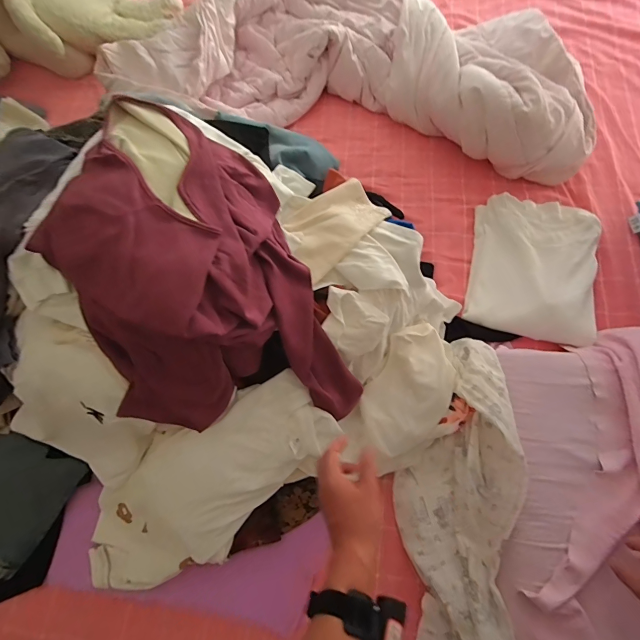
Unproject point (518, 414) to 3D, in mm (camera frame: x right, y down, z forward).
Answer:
(349, 166, 622)

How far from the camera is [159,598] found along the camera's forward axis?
665mm

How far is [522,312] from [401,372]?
0.31 meters

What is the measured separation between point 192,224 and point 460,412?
1.795 feet

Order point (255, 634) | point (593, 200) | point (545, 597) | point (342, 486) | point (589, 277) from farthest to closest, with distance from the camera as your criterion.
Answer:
point (593, 200)
point (589, 277)
point (255, 634)
point (545, 597)
point (342, 486)

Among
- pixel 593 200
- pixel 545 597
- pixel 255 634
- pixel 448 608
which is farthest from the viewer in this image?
pixel 593 200

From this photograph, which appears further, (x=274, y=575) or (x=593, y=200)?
(x=593, y=200)

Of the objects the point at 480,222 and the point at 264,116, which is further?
the point at 264,116

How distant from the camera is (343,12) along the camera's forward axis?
1.02m

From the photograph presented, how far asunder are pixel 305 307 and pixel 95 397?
1.097 ft

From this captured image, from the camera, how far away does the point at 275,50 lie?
3.353 feet

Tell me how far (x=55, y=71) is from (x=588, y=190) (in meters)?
1.59

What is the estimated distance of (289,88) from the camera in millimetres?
993

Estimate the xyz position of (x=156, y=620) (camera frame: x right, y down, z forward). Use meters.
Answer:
(-0.305, 0.559, 0.660)

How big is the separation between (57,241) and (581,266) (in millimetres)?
947

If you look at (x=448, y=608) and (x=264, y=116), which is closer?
(x=448, y=608)

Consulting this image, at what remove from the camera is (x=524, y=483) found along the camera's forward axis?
569mm

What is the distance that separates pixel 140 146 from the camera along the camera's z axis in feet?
1.62

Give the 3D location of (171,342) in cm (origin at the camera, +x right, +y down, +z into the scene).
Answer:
(-19.4, 2.9, 46.5)

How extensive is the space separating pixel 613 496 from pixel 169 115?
91.9cm

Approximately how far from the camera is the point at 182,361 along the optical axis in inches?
18.92

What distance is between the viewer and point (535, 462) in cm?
59.5

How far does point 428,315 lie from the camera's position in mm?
730
